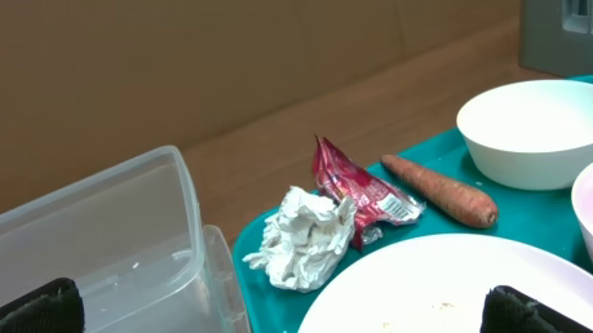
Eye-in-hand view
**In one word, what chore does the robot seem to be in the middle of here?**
Cleaning

**depth from camera for point (169, 209)
[millimeters]**
382

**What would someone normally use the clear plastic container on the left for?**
Storing things, such as food

**Identify the one closer to the camera: the plate located at (452, 300) or point (529, 112).**
plate located at (452, 300)

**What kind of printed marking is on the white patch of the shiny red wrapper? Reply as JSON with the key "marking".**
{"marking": "barcode"}

